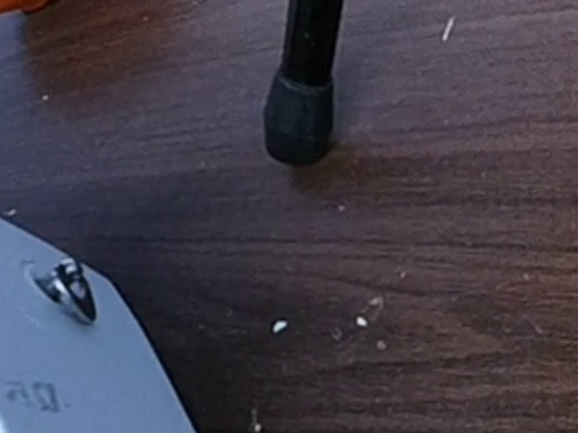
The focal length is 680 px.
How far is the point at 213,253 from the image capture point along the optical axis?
0.621ft

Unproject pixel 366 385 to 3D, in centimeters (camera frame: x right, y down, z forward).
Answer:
(1.8, 3.8, 15.0)

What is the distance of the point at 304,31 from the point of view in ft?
0.536

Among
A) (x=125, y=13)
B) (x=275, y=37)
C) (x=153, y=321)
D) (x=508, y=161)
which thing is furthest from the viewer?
(x=125, y=13)

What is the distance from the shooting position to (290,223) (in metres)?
0.183

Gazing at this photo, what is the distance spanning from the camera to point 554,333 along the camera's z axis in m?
0.138

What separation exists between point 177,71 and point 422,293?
13.1 centimetres

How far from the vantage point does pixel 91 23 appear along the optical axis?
0.953 feet

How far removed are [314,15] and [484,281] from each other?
0.243 feet

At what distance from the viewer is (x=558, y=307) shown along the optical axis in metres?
0.140

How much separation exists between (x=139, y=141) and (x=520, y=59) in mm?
127

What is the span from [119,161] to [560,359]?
0.516 feet

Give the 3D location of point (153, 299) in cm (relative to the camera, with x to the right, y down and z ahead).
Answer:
(-3.8, 2.4, 19.0)

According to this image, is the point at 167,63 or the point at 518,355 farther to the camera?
the point at 167,63

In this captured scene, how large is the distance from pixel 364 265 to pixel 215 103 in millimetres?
85

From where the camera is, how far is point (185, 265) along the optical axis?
0.628ft

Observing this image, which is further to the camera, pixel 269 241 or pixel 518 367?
pixel 269 241

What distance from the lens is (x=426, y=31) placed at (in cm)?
19.9

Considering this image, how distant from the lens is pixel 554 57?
174 millimetres

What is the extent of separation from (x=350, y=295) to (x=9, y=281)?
80 mm

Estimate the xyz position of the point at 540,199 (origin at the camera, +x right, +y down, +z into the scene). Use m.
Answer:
(0.060, -0.005, 0.155)

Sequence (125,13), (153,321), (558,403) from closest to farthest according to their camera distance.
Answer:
(558,403) → (153,321) → (125,13)

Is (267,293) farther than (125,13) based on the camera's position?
No
